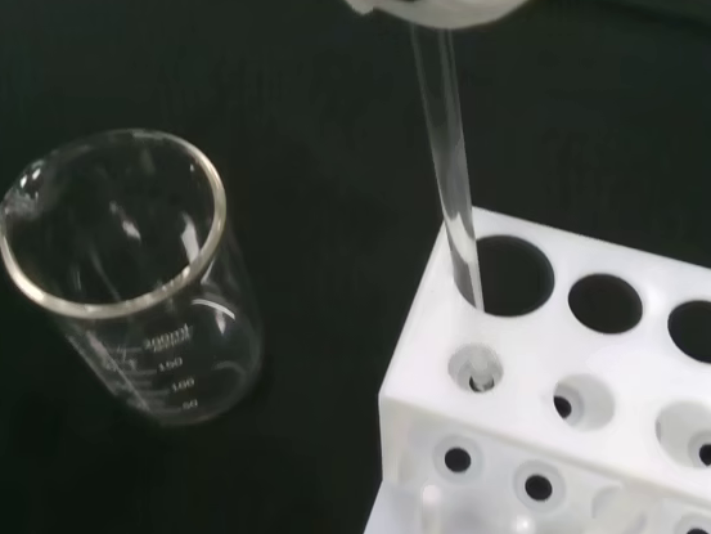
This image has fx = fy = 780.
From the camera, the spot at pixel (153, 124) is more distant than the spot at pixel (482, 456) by 9.9 cm.
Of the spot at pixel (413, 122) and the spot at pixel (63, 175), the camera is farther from the spot at pixel (413, 122).
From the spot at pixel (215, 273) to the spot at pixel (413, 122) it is 17.4 cm.
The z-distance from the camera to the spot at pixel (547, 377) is 21.8 cm.
